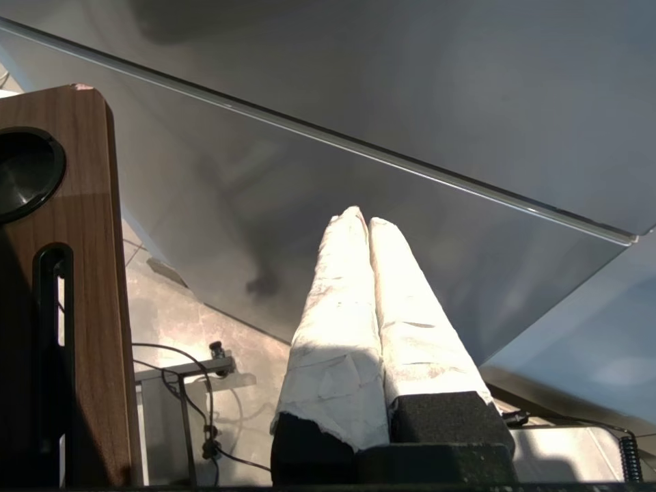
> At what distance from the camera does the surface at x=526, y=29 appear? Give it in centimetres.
22.3 cm
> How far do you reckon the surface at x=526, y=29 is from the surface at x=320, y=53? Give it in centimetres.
12.1 cm
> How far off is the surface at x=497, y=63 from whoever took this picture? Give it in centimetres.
24.3 cm
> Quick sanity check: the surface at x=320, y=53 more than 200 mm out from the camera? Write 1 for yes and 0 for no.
1
